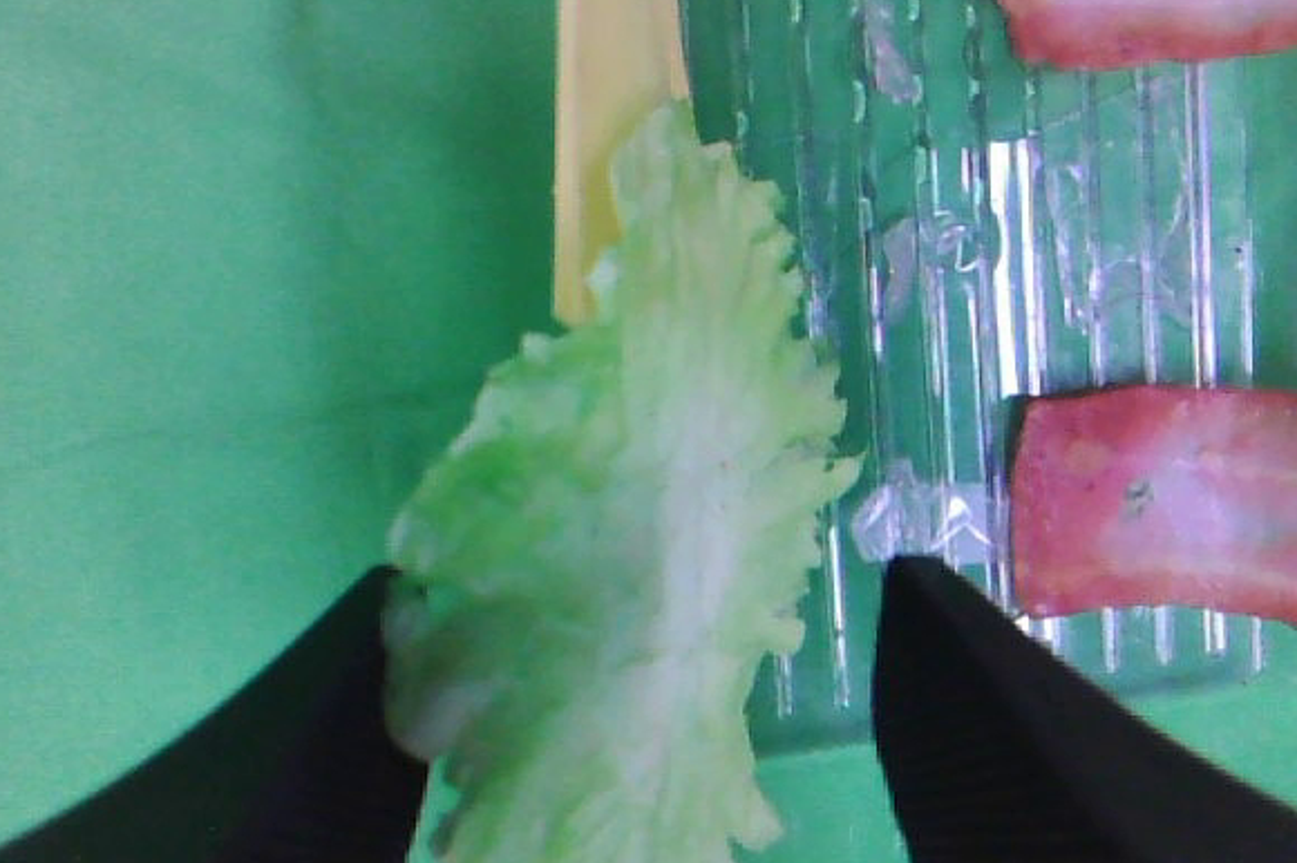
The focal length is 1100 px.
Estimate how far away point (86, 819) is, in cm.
7.2
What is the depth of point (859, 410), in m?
0.205
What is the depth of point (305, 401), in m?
0.190
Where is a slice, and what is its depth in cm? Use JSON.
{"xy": [1222, 499], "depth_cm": 21.0}
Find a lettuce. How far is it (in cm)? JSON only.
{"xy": [604, 548], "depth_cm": 11.7}
